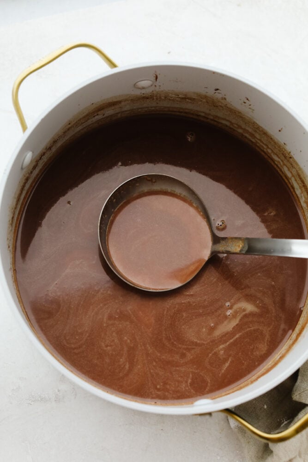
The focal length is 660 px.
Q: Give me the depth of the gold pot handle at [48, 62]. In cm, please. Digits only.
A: 54.5
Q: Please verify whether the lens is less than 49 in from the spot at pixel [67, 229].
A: yes
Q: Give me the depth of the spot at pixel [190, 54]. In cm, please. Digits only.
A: 67.6
